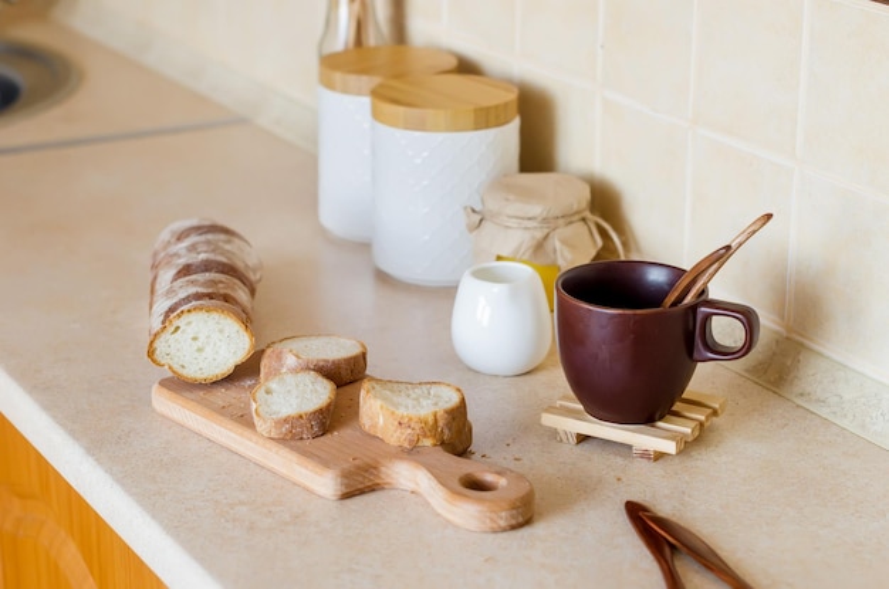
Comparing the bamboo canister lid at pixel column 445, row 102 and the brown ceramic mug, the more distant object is the bamboo canister lid.
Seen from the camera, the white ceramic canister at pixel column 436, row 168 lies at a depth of 5 ft.
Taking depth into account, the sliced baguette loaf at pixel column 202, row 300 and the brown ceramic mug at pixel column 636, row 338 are 1 ft apart.
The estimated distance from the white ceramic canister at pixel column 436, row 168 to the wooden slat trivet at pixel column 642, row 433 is 1 ft.
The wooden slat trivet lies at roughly 4 ft from the camera.
